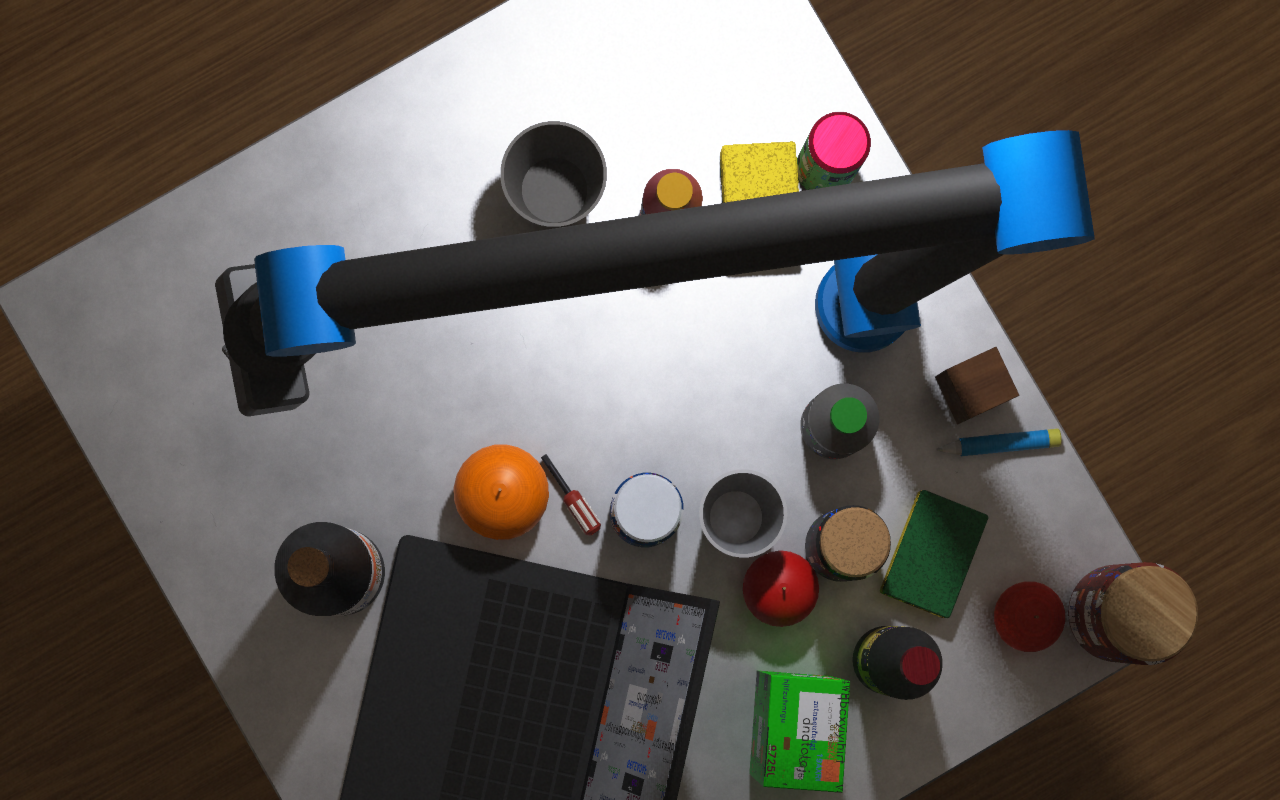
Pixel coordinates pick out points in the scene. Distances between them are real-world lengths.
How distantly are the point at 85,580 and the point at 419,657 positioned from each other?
1015mm

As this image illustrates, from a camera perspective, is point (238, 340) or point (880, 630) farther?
point (880, 630)

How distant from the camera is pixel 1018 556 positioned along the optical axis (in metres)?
2.328

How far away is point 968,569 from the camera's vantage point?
7.545ft

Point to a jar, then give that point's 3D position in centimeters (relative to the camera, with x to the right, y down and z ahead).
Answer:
(848, 544), at (17.3, 12.0, 219.6)

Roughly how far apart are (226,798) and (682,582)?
1.059 m

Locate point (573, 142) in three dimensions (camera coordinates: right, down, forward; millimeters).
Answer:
(-58, -223, 2289)

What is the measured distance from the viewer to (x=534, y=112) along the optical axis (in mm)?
2348

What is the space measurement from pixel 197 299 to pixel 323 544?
0.345 m

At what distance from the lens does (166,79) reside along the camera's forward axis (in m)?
3.242

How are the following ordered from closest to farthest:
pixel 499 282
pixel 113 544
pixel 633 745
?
pixel 499 282, pixel 633 745, pixel 113 544

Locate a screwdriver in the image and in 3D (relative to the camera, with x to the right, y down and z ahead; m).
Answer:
(575, 503), at (-0.056, 0.090, 2.305)

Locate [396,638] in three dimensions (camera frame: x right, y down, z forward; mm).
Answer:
(-212, 207, 2297)

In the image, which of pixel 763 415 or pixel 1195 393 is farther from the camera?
pixel 1195 393

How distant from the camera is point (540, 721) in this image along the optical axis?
229.3 centimetres

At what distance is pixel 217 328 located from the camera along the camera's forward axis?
2326 mm

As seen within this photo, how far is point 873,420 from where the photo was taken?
223.6cm

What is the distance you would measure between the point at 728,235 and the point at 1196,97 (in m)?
1.628

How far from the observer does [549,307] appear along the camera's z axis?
233.5cm
